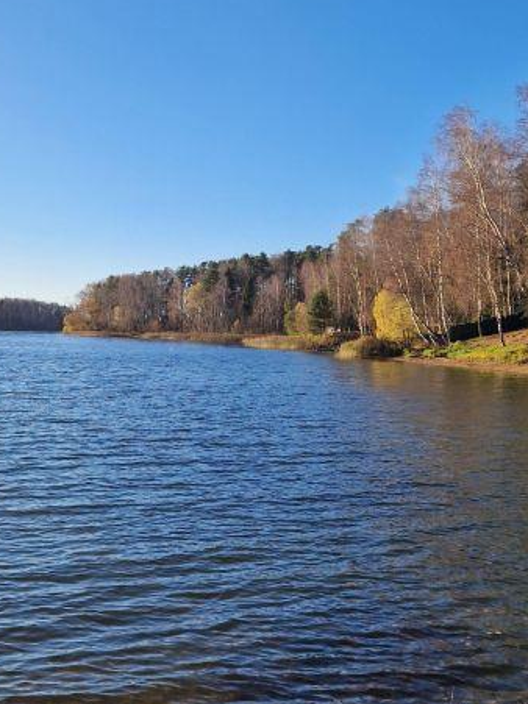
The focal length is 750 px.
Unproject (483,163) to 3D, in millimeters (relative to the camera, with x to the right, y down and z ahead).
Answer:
(17987, -15530, 61936)

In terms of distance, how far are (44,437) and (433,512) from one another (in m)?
15.8

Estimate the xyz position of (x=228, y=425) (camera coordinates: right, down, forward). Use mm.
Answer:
(-1476, 3036, 31256)

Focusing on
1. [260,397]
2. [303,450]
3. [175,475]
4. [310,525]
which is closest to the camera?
[310,525]

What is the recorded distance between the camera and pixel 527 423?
99.1 ft

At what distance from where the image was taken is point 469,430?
94.8 ft

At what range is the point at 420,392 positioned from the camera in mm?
43917

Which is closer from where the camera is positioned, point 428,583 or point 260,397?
point 428,583

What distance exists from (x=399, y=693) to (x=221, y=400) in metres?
33.0

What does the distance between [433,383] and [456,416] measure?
56.2ft

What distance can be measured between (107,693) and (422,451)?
17.5 meters

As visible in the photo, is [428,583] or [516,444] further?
[516,444]

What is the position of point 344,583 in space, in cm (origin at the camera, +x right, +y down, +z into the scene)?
(129, 373, 1234)

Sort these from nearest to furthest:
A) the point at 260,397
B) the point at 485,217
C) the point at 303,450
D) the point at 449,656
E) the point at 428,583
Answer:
the point at 449,656, the point at 428,583, the point at 303,450, the point at 260,397, the point at 485,217

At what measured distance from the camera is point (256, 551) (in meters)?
14.0

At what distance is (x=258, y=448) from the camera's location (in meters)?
25.4

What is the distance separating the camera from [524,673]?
902 centimetres

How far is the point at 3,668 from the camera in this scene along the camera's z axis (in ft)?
29.2

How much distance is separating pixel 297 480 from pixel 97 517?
613 centimetres

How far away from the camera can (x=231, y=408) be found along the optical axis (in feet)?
123

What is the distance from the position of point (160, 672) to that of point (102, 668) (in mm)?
698

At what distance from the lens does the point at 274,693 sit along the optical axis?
842 centimetres

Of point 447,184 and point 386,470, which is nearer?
point 386,470
